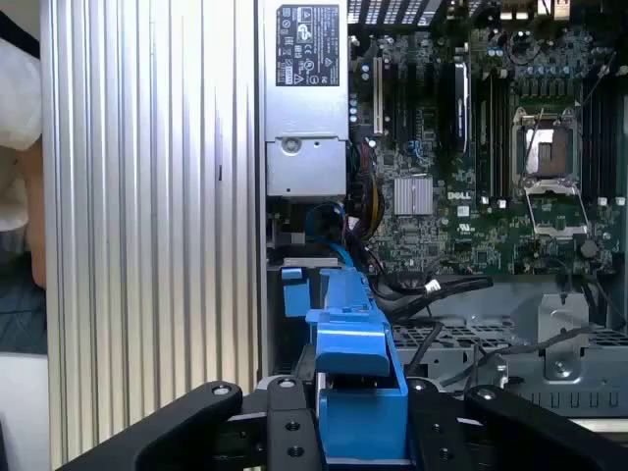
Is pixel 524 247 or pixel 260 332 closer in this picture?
pixel 260 332

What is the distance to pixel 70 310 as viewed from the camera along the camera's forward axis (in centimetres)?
47.5

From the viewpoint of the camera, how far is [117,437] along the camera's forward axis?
8.5 centimetres

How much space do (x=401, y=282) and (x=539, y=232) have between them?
0.170 metres

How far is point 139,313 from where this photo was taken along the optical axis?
18.67 inches

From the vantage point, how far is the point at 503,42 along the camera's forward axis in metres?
0.429

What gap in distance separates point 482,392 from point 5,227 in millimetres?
798

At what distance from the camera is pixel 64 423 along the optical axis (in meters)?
0.482

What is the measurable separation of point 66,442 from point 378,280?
1.442ft

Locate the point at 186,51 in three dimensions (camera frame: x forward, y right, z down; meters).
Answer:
(0.466, -0.155, -0.228)

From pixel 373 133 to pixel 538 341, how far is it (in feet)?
0.897

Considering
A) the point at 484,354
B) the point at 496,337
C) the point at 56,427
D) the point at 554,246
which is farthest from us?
the point at 56,427

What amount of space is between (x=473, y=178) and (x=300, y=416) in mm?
415

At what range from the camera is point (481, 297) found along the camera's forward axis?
0.465m

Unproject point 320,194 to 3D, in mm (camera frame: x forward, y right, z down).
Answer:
(306, 4, -35)

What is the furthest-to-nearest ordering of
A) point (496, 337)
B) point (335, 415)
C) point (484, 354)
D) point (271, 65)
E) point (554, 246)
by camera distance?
point (554, 246), point (496, 337), point (484, 354), point (271, 65), point (335, 415)

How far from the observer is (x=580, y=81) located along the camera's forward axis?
0.440 m

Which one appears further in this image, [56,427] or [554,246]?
[56,427]

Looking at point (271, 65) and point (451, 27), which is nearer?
point (271, 65)

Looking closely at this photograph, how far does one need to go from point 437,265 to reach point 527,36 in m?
0.275

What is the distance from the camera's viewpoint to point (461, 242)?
0.449m

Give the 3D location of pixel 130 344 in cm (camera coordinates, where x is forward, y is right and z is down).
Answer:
(47.4, -22.6, 13.0)

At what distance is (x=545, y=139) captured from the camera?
441 millimetres
